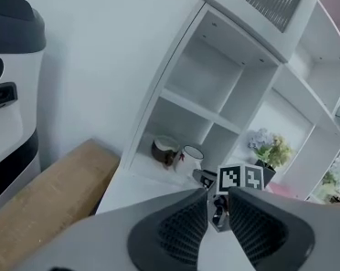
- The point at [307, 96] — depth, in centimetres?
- 34.1 centimetres.
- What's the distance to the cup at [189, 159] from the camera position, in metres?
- 0.441 metres.
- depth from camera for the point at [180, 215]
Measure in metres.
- 0.080 metres.
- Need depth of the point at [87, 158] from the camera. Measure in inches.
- 19.9 inches.
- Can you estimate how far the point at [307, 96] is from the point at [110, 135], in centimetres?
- 84.2 centimetres.
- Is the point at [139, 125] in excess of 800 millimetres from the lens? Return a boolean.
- False
